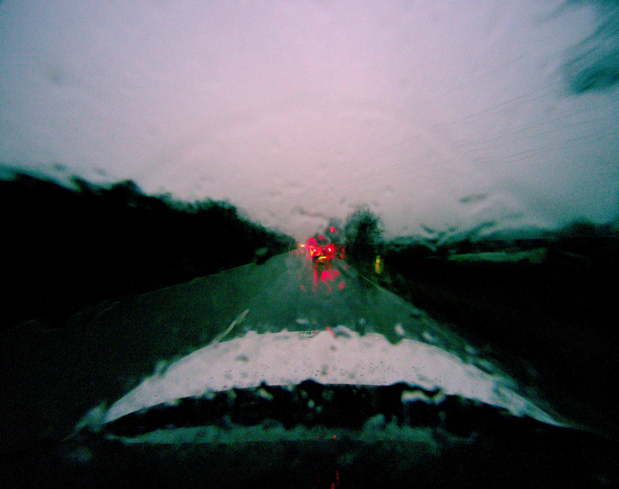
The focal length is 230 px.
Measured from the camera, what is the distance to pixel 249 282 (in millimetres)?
9435

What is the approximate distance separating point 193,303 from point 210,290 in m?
1.79

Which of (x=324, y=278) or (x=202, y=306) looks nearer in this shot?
(x=202, y=306)

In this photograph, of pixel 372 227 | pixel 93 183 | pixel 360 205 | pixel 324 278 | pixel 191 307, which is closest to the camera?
pixel 191 307

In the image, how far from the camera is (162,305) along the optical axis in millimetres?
6122

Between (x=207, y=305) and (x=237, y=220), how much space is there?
26434 mm

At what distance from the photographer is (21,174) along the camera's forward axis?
1001 centimetres

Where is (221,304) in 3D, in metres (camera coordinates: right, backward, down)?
(-2.44, -6.14, 1.61)

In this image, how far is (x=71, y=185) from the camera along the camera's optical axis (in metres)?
11.1

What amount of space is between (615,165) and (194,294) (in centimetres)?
2216

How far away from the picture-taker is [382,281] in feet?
29.7

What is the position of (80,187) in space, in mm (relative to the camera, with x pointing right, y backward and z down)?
(-11161, -11060, -2617)

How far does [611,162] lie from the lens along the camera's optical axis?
13.0 m

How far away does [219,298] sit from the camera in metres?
6.92

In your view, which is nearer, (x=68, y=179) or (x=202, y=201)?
(x=68, y=179)

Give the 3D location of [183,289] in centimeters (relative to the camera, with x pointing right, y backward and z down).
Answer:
(-465, -822, 162)

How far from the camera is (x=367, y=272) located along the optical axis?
11.8 metres

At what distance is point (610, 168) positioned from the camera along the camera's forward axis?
13.0 meters

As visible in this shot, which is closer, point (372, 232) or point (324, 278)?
point (324, 278)

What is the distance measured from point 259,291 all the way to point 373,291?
5952 mm

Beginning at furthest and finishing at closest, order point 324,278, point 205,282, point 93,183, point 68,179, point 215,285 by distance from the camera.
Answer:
point 324,278
point 93,183
point 68,179
point 205,282
point 215,285

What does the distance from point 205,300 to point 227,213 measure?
75.8ft

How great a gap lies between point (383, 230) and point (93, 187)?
100ft
